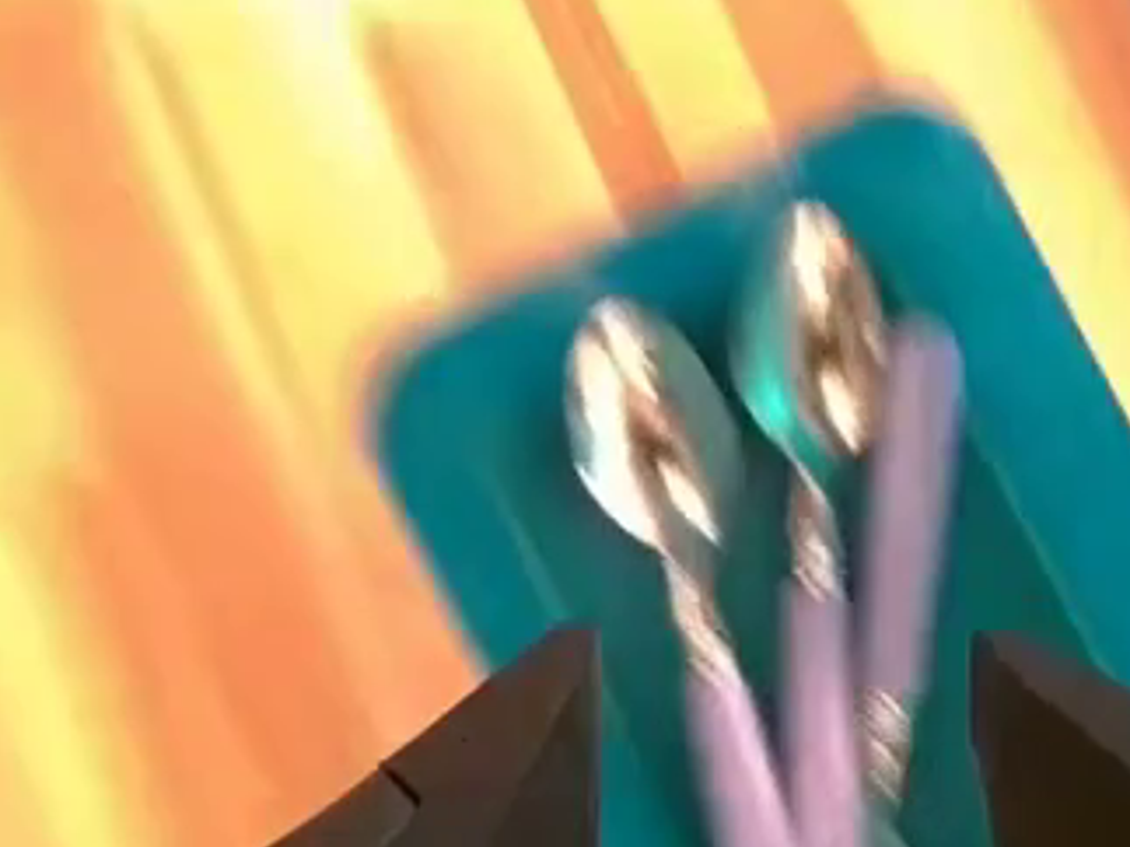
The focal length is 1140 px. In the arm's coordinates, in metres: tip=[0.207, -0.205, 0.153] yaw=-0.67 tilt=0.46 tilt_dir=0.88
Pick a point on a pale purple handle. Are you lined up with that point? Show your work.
Pale purple handle: at (914, 456)
Spot straight below the gripper: (745, 620)
Error right in the image ≈ 0.041 m
Error up in the image ≈ 0.039 m
Image right, in the arm's axes = (cos(yaw), sin(yaw)) = (cos(-0.67), sin(-0.67)) = (0.784, -0.621)
Image up, in the arm's axes = (-sin(yaw), cos(yaw)) = (0.621, 0.784)
Move = error right * image right + error up * image up = 0.041 * (0.784, -0.621) + 0.039 * (0.621, 0.784) = (0.056, 0.005) m
Target = tip + move = (0.207, -0.205) + (0.056, 0.005) = (0.263, -0.200) m
Length of the move = sqrt(0.056^2 + 0.005^2) = 0.056 m
Lined up (within 0.02 m)? 0.056 >= 0.02, so no
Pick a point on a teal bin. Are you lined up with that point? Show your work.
Teal bin: at (1079, 568)
Spot straight below the gripper: (745, 620)
Error right in the image ≈ 0.082 m
Error up in the image ≈ 0.013 m
Image right, in the arm's axes = (cos(yaw), sin(yaw)) = (cos(-0.67), sin(-0.67)) = (0.784, -0.621)
Image up, in the arm's axes = (-sin(yaw), cos(yaw)) = (0.621, 0.784)
Move = error right * image right + error up * image up = 0.082 * (0.784, -0.621) + 0.013 * (0.621, 0.784) = (0.072, -0.041) m
Target = tip + move = (0.207, -0.205) + (0.072, -0.041) = (0.279, -0.246) m
Length of the move = sqrt(0.072^2 + (-0.041)^2) = 0.083 m
Lined up (within 0.02 m)? 0.083 >= 0.02, so no
